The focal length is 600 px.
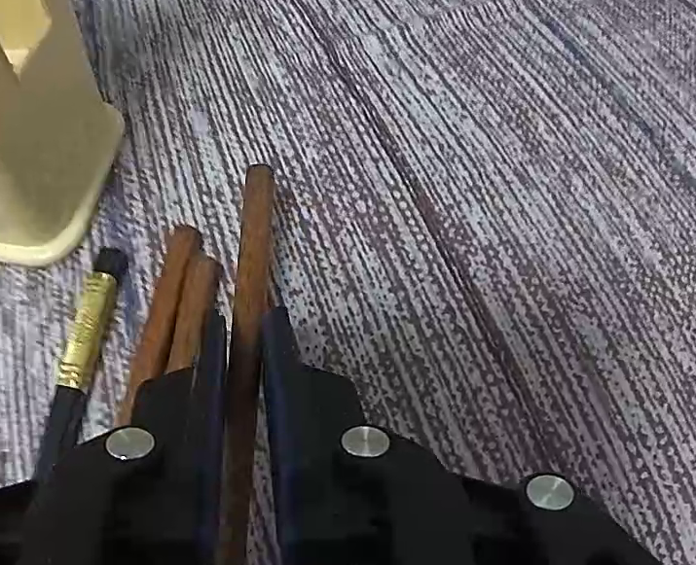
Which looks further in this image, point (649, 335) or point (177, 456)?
point (649, 335)

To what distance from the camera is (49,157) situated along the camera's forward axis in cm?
13.8

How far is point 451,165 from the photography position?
0.168m

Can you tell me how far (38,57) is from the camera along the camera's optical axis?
123 mm

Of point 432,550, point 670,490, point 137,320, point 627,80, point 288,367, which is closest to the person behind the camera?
point 432,550

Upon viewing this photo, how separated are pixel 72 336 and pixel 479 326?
0.099 meters

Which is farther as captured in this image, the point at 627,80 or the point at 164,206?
the point at 627,80

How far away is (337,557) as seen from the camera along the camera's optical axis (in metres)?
0.072

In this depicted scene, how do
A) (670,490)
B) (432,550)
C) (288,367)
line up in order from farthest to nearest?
1. (670,490)
2. (288,367)
3. (432,550)

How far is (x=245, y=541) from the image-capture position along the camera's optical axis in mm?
116

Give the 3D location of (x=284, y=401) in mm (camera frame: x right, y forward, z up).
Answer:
(-9, 91, -18)

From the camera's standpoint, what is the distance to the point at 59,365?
0.451ft

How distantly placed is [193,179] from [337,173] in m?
0.042

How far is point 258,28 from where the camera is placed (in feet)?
0.656

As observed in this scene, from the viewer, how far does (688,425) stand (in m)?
0.128

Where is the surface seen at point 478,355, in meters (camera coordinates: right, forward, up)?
(0.031, 0.140, -0.018)

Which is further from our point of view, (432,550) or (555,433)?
(555,433)

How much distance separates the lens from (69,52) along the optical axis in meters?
0.138

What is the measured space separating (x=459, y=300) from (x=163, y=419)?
0.275 feet

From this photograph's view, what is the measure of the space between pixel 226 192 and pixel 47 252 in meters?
0.054

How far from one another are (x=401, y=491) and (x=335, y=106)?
0.441 feet

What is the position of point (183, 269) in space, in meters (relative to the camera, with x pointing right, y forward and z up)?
(-0.041, 0.146, 0.003)

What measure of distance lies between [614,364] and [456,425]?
43 mm
